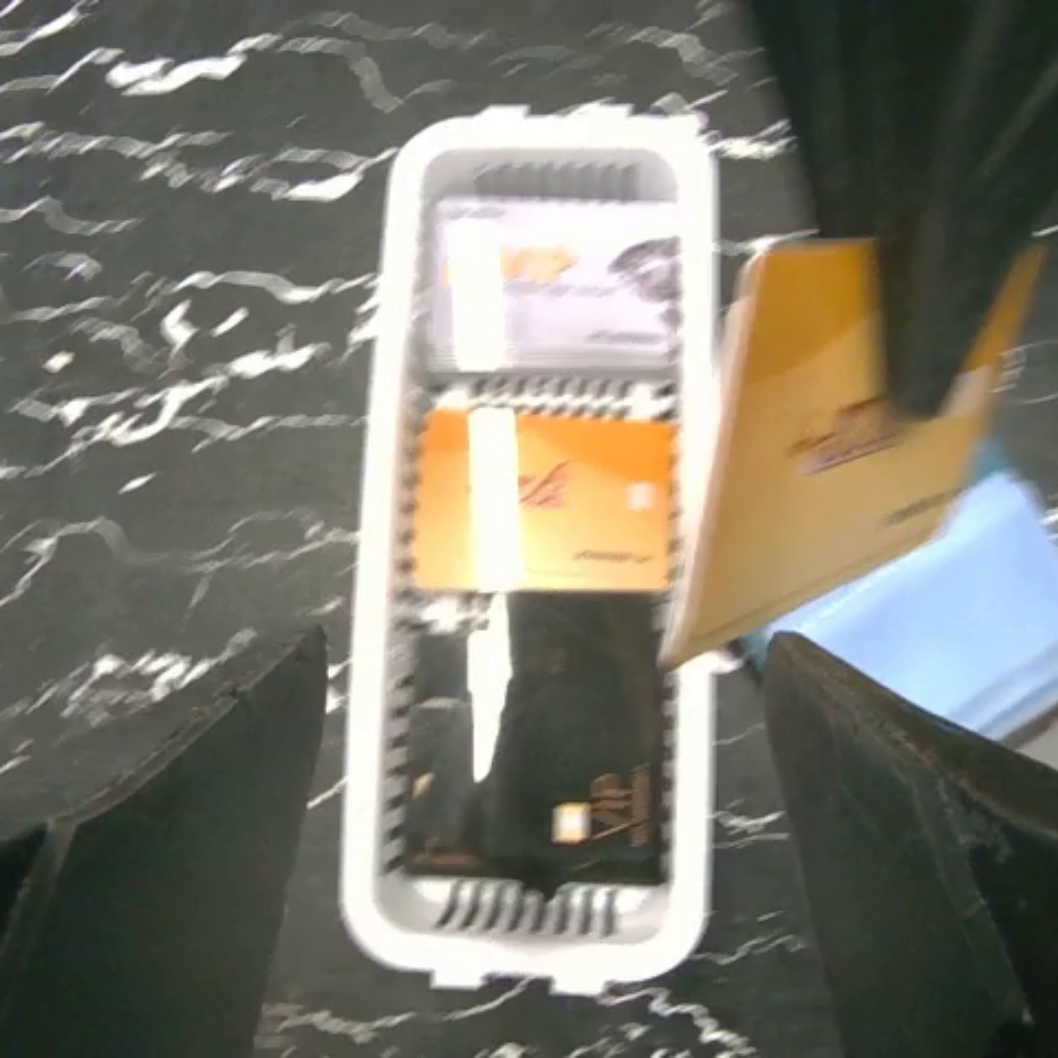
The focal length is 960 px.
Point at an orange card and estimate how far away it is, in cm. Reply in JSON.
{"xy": [541, 486], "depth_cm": 31.4}
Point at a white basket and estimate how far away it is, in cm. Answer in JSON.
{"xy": [470, 931], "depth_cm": 28.6}
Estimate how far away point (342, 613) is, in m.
0.334
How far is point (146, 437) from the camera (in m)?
0.356
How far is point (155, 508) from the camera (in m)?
0.351
